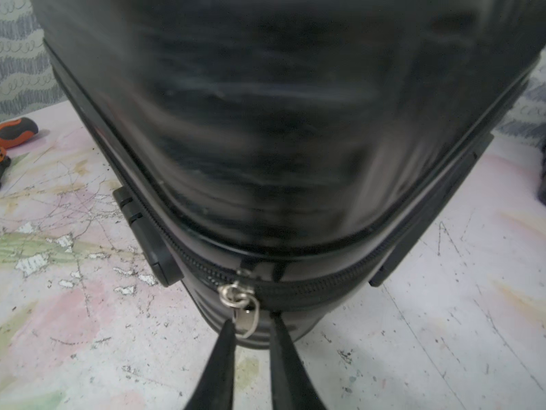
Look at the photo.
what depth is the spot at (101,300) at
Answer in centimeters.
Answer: 18.7 cm
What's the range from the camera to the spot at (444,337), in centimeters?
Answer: 20.1 cm
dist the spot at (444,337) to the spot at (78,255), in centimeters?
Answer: 33.5 cm
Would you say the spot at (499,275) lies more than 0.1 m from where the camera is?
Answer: Yes
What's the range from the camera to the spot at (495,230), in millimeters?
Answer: 285 mm
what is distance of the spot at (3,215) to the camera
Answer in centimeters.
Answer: 23.3 cm
